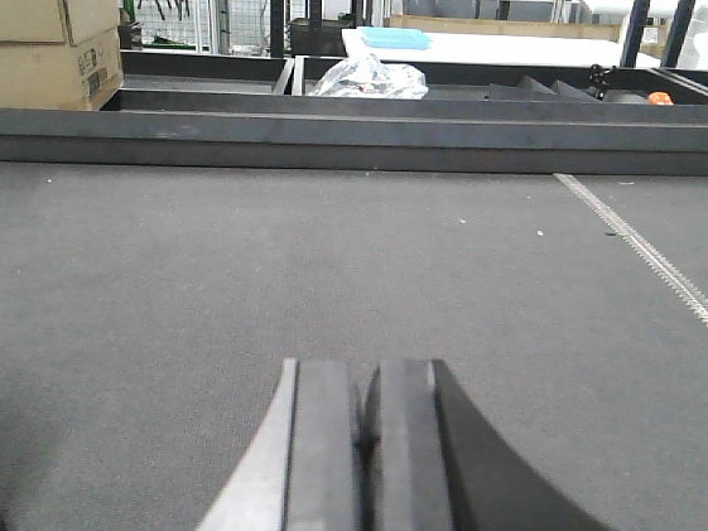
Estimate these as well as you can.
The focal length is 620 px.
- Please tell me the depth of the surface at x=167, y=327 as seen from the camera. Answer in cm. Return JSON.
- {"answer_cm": 55.9}
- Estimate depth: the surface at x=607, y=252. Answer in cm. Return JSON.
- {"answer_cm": 71.5}
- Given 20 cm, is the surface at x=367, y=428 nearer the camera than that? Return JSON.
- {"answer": true}
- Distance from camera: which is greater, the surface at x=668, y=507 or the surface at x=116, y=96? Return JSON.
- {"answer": "surface at x=116, y=96"}
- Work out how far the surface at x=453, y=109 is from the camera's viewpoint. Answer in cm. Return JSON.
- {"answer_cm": 111.7}
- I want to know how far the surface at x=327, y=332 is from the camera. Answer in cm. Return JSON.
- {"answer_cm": 55.9}
